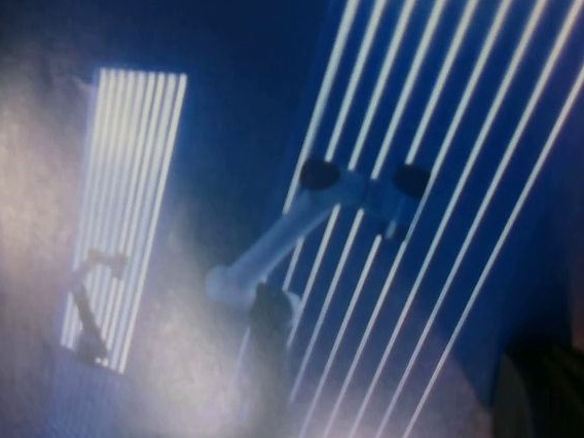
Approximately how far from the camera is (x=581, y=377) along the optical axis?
100mm

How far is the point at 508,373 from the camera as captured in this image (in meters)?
0.111

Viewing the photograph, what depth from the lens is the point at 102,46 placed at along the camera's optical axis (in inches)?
5.09

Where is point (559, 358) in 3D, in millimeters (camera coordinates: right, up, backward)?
(46, -24, -108)

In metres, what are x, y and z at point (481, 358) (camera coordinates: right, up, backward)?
(0.039, -0.028, -0.127)

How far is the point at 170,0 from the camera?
0.122 metres

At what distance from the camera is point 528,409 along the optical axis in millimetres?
94

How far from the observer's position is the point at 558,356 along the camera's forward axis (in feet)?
0.357

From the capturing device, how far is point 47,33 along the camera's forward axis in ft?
0.432

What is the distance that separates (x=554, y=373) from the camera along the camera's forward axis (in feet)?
0.334

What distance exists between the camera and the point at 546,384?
0.323ft

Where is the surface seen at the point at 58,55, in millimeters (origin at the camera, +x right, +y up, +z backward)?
(-49, 34, -133)
